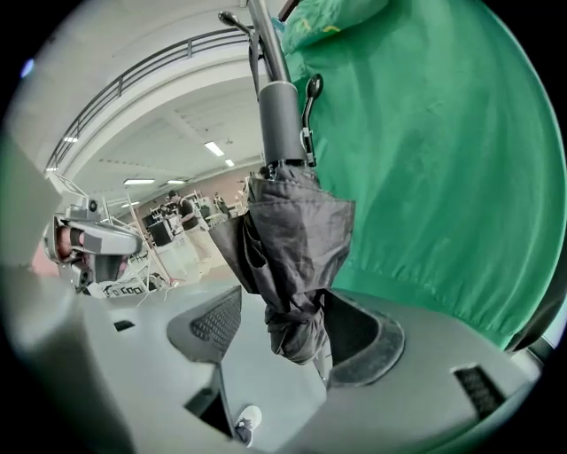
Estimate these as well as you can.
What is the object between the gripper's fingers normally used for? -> Keeping off the rain
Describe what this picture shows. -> A wrist camera view shows a folded dark grey umbrella between the gripper's fingers, with a large green cloth on the right and a bright indoor space with equipment behind.
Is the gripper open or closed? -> The gripper is partly open, with its fingers on either side of the folded umbrella.
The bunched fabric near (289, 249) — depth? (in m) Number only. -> 0.085
